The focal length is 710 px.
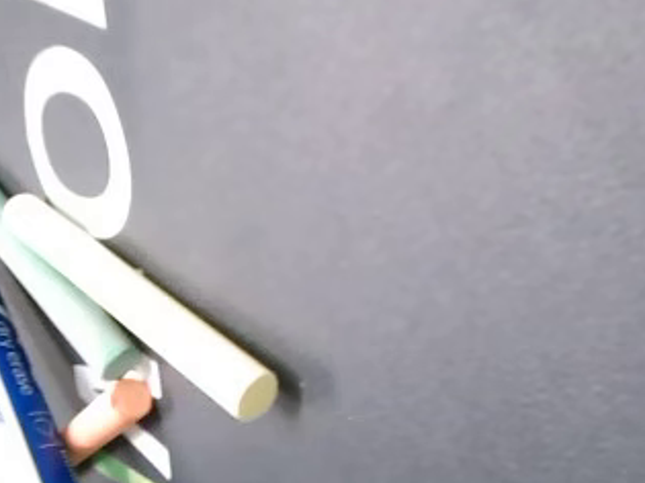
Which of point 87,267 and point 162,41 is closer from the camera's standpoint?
point 162,41

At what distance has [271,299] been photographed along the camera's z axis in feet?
0.392

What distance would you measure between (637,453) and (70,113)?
0.404 ft

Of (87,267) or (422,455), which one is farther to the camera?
(87,267)

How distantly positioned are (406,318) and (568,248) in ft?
0.089

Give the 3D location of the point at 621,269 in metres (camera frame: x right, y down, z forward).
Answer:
(0.033, 0.003, 0.076)

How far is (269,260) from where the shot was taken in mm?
118

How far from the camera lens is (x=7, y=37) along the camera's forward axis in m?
0.161

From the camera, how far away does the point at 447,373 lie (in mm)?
96

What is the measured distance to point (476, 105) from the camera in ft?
0.279

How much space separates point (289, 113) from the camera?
107 mm

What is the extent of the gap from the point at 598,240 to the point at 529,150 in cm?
1.3

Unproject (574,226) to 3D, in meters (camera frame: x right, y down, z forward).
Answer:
(0.028, -0.002, 0.079)

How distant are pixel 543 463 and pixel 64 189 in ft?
0.386

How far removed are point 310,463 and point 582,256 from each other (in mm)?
65

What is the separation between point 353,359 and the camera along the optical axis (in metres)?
0.109

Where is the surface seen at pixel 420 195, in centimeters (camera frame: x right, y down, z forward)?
(1.3, -0.6, 9.3)

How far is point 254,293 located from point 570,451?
59mm

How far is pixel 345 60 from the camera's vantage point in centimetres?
9.7

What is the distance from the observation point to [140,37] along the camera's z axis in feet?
0.420

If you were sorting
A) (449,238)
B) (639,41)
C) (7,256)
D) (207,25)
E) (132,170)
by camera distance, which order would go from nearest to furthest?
(639,41) < (449,238) < (207,25) < (132,170) < (7,256)

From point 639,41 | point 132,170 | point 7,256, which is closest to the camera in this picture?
point 639,41
